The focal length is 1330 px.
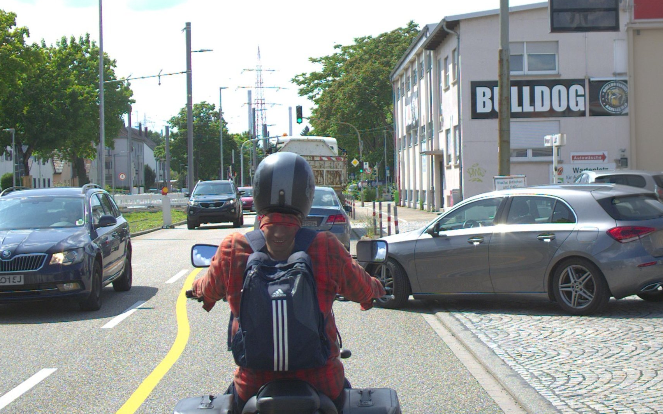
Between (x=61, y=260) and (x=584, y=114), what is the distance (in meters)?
36.1

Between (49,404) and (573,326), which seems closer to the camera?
(49,404)

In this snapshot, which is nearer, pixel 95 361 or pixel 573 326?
pixel 95 361

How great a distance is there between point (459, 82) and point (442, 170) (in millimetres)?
8478

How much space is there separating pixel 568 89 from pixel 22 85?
87.5 feet

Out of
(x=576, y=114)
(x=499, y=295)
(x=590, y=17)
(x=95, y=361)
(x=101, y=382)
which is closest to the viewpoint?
(x=101, y=382)

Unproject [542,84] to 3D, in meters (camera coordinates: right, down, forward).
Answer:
(7.85, -4.52, 49.58)

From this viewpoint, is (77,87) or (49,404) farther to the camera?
(77,87)

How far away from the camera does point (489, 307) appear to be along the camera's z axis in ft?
51.8

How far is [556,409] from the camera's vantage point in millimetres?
9041

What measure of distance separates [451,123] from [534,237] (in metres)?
44.8

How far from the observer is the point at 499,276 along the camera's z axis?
1505 centimetres

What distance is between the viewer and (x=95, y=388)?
395 inches

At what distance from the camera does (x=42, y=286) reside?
51.8 feet

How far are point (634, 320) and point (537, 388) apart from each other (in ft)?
14.2

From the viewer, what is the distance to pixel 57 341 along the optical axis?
13101mm

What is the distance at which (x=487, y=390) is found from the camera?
10.1 metres

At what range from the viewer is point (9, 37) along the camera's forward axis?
5884 centimetres

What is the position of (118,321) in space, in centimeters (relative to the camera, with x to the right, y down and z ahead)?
(-235, 126, 1471)

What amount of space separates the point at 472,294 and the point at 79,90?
60.9 metres

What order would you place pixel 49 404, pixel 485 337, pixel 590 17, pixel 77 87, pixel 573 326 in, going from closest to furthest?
1. pixel 49 404
2. pixel 485 337
3. pixel 573 326
4. pixel 590 17
5. pixel 77 87

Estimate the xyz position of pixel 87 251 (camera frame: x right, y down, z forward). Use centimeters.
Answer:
(-289, 53, 1582)

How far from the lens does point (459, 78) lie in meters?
55.8
